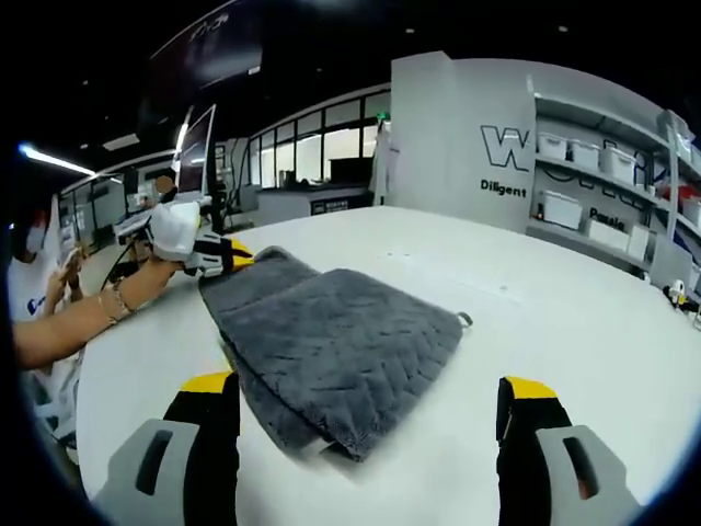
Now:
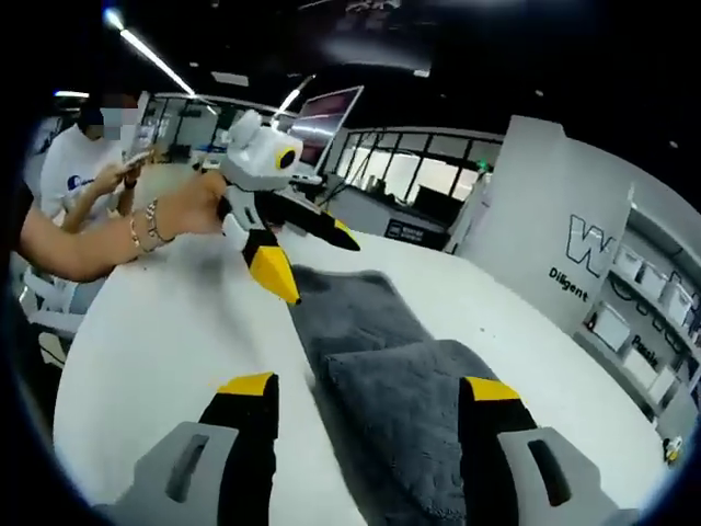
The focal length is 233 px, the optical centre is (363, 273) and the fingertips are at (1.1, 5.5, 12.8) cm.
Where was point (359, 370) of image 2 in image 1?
[239, 317]
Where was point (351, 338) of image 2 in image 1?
[249, 303]
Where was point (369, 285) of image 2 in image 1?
[266, 261]
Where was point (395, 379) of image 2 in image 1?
[268, 313]
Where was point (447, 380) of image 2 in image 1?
[324, 300]
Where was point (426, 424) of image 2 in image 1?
[293, 337]
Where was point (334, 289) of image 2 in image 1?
[236, 276]
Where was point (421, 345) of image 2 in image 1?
[304, 283]
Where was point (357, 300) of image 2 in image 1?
[254, 276]
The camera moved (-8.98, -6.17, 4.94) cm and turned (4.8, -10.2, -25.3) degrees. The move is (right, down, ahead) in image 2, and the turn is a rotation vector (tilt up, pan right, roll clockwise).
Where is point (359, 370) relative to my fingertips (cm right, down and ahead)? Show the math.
Match in image 1: (239, 317)
Lens distortion: too large to triangulate
Depth ≈ 16.3 cm
Right of the camera ≈ -0.3 cm
Down from the camera ≈ 7.2 cm
From the fingertips = (right, down, depth) − fingertips = (-0.3, 7.2, 16.3) − (1.1, 5.5, 12.8) = (-1.4, 1.7, 3.5) cm
Would the fingertips close on that exact spot? no
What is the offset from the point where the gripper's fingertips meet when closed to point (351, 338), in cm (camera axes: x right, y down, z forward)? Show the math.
Match in image 1: (249, 303)
Lens distortion: too large to triangulate
Depth ≈ 24.3 cm
Right of the camera ≈ -1.4 cm
Down from the camera ≈ 6.9 cm
From the fingertips = (right, down, depth) − fingertips = (-1.4, 6.9, 24.3) − (1.1, 5.5, 12.8) = (-2.5, 1.4, 11.5) cm
Would the fingertips close on that exact spot? no
